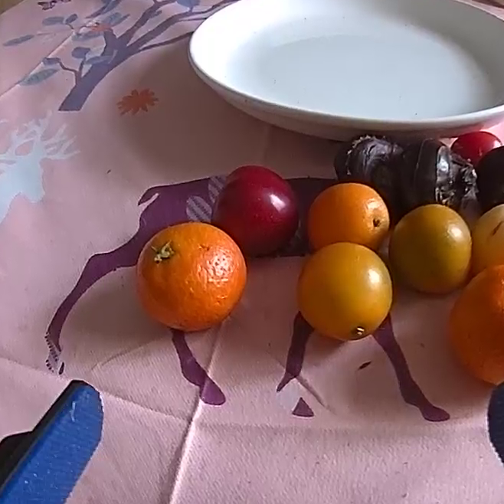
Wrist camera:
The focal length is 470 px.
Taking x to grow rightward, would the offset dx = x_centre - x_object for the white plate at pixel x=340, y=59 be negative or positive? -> negative
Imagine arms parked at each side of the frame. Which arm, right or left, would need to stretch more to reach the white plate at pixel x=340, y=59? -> left
